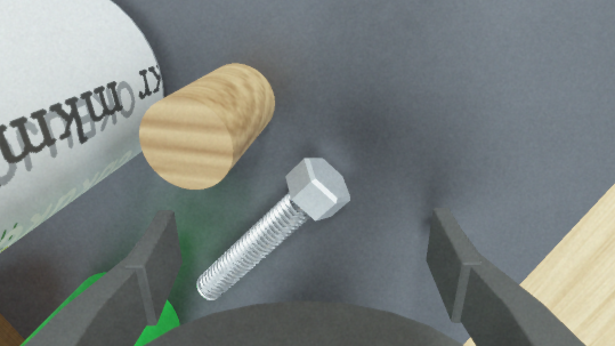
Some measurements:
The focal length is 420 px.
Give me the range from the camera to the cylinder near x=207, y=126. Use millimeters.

About 103 millimeters.

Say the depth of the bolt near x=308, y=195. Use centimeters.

About 13.4 centimeters.

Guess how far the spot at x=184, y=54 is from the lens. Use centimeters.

About 14.1 centimeters.

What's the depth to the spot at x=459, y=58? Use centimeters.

About 12.6 centimeters.

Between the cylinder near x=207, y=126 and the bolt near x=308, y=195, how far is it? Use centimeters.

About 4.4 centimeters.

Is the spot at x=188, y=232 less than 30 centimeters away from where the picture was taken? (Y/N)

Y.

